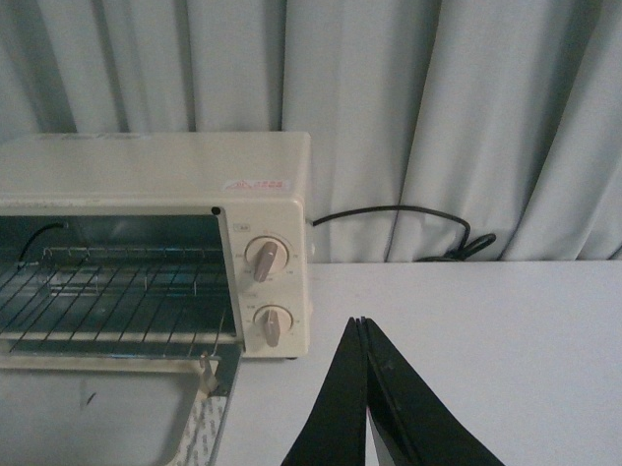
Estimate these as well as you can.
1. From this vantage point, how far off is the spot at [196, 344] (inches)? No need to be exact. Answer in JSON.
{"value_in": 15}
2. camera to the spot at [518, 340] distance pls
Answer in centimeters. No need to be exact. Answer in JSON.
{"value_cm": 45}
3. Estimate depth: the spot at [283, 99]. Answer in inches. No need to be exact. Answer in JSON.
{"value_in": 18}
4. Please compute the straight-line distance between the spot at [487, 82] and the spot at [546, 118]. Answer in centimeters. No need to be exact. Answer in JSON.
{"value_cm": 10}
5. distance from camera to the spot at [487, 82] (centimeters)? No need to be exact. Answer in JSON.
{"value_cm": 44}
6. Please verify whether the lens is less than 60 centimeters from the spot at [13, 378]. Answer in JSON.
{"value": true}
